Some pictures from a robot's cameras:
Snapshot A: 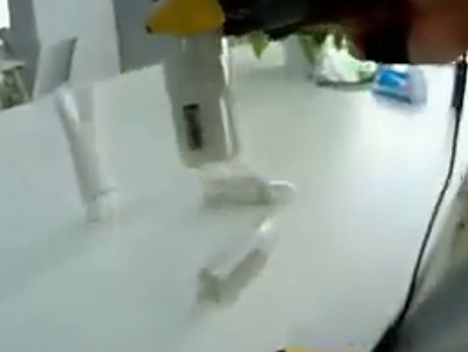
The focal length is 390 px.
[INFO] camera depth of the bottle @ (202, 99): 9.3 inches
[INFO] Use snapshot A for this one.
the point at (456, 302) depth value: 9.7 inches
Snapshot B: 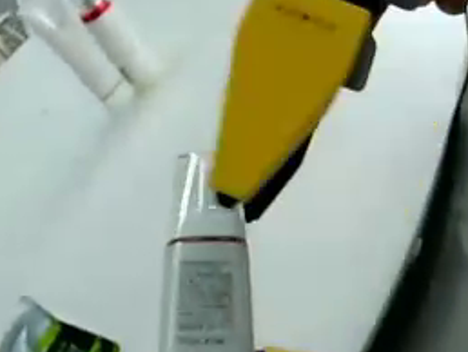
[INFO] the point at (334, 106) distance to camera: 13.2 inches
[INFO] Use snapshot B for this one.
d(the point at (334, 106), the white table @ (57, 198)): 12.7 inches
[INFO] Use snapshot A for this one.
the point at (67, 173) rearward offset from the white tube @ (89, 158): 6.5 inches
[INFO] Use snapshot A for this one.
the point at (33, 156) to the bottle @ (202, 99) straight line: 23.4 inches
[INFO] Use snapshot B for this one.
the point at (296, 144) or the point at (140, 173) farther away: the point at (140, 173)
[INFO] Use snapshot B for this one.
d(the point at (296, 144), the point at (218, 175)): 0.8 inches
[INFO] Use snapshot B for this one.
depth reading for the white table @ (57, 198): 16.5 inches
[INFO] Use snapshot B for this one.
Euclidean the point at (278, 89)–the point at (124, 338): 9.8 inches
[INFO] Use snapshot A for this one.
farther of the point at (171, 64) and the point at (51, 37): the point at (51, 37)
